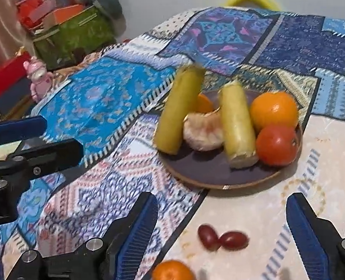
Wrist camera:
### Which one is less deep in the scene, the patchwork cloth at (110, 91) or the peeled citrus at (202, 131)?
the peeled citrus

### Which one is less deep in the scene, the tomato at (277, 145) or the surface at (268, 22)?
the tomato at (277, 145)

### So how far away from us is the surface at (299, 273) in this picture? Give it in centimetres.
17.9cm

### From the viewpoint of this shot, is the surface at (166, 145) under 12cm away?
no

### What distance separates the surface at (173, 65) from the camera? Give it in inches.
17.7in

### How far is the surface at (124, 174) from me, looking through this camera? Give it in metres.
0.312m

